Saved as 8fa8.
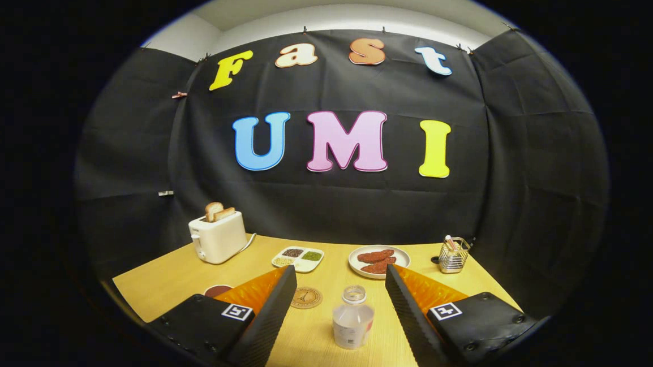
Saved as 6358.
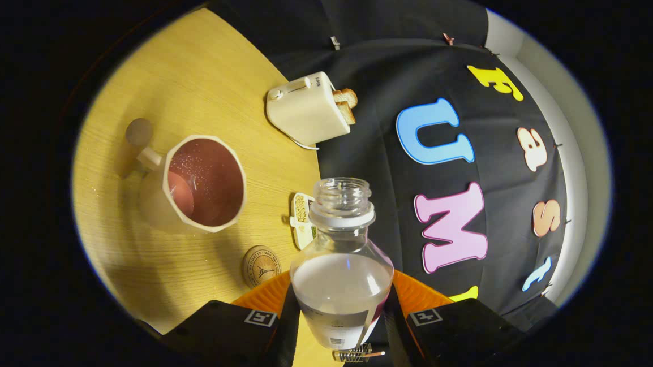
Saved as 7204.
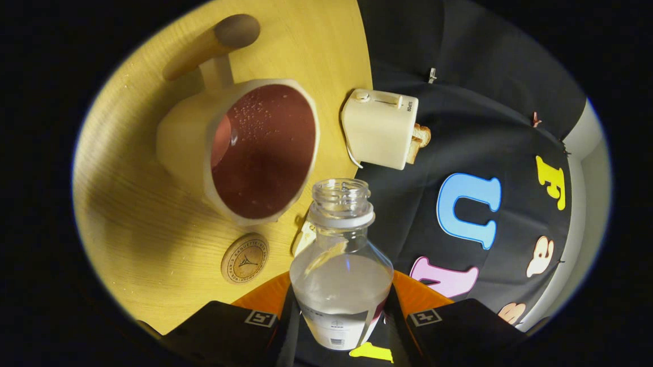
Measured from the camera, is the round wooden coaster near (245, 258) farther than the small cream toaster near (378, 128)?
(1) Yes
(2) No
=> 2
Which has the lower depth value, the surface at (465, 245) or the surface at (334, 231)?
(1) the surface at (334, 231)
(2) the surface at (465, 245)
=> 1
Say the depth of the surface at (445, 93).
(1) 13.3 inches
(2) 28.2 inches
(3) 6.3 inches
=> 2
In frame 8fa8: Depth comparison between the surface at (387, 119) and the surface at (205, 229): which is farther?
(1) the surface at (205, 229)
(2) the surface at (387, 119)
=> 2
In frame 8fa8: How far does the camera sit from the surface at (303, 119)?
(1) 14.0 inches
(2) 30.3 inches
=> 2
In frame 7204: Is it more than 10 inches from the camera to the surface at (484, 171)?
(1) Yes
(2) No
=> 1
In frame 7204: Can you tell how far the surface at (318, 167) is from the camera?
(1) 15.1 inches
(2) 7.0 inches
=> 1
